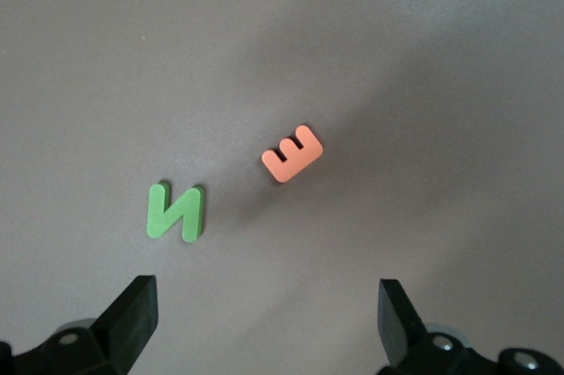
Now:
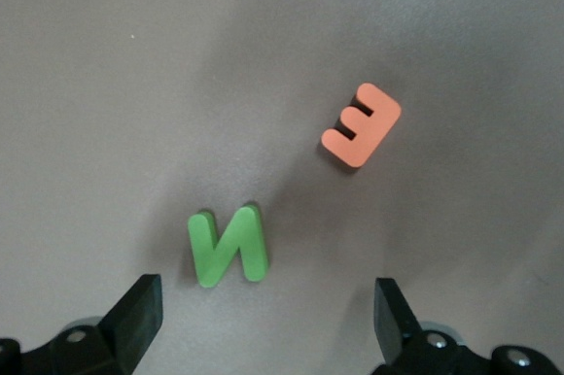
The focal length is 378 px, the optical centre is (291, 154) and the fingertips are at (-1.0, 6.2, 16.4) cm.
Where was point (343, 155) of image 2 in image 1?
[274, 171]
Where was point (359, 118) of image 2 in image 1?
[292, 148]
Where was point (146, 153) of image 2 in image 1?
[131, 128]
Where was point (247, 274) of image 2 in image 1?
[184, 236]
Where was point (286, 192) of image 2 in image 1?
[227, 185]
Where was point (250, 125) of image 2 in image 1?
[214, 130]
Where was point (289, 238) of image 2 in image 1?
[221, 218]
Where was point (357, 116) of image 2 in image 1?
[291, 146]
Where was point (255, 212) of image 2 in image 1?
[201, 193]
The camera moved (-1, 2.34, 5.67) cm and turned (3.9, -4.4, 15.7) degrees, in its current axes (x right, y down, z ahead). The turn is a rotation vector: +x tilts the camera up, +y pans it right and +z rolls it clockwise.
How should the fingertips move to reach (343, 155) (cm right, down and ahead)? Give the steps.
Match in image 1: (274, 171)
Lens distortion: small
Without the rotation = (274, 171) rotated by (-3.9, 4.4, -15.7) degrees = (311, 197)
Shift in y = 197 - 155 = 42 px
Pixels from centre = 197 - 154 = 43 px
Depth = (focal length * move down - pixels from centre * move ahead) / shift = (378 * 2.34 - 43 * 5.67) / 42 = (884.52 - 243.81) / 42 = 640.71 / 42 = 15.3 cm
Right of the camera = (x - centre x) * depth / focal length = (343 - 291) * 15.3 / 378 = 2.1 cm
Down from the camera = (y - centre y) * depth / focal length = (155 - 154) * 15.3 / 378 = 0.0 cm
Offset = (right, down, depth) - fingertips = (2.1, 0.0, 15.3) - (-1.0, 6.2, 16.4) = (3.1, -6.2, -1.1) cm
Between the fingers? no
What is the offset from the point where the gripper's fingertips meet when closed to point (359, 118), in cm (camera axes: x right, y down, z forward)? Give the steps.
Match in image 1: (292, 148)
Lens distortion: small
Without the rotation = (292, 148) rotated by (-3.9, 4.4, -15.7) degrees = (323, 169)
Shift in y = 169 - 118 = 51 px
Pixels from centre = 169 - 154 = 15 px
Depth = (focal length * move down - pixels from centre * move ahead) / shift = (378 * 2.34 - 15 * 5.67) / 51 = (884.52 - 85.05) / 51 = 799.47 / 51 = 15.7 cm
Right of the camera = (x - centre x) * depth / focal length = (359 - 291) * 15.7 / 378 = 2.8 cm
Down from the camera = (y - centre y) * depth / focal length = (118 - 154) * 15.7 / 378 = -1.5 cm
Offset = (right, down, depth) - fingertips = (2.8, -1.5, 15.7) - (-1.0, 6.2, 16.4) = (3.8, -7.7, -0.7) cm
Between the fingers? no
